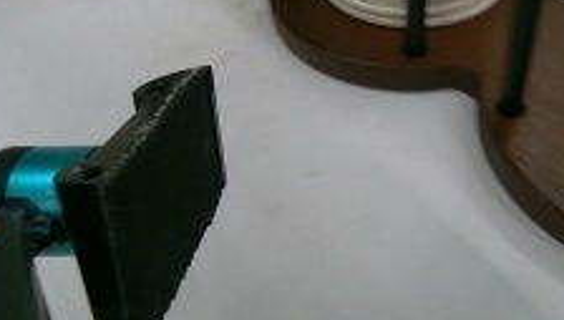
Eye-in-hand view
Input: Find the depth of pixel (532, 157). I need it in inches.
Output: Approximately 5.4 inches
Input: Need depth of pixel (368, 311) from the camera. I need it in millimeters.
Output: Approximately 130 millimeters
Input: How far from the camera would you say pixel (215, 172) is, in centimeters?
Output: Approximately 10.7 centimeters
